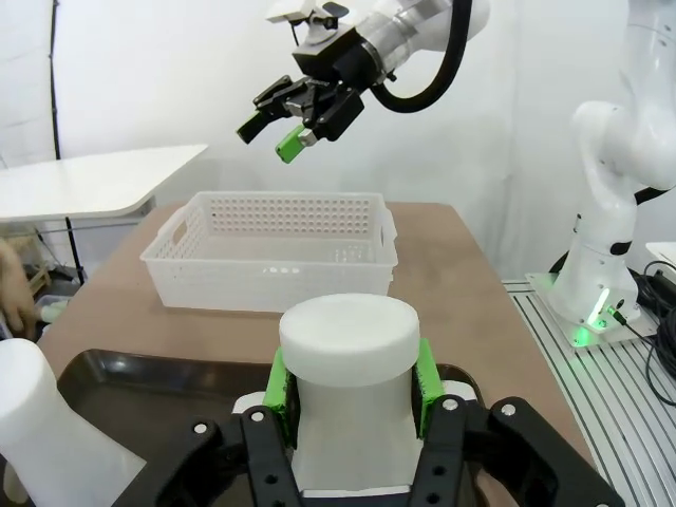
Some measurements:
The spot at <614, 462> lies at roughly 37.9 centimeters from the camera.
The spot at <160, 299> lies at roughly 45.3 centimeters from the camera.
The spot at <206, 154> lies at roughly 134.1 centimeters from the camera.
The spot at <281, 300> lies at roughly 42.8 centimeters from the camera.
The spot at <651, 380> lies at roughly 49.1 centimeters from the camera.
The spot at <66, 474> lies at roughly 11.9 centimeters from the camera.
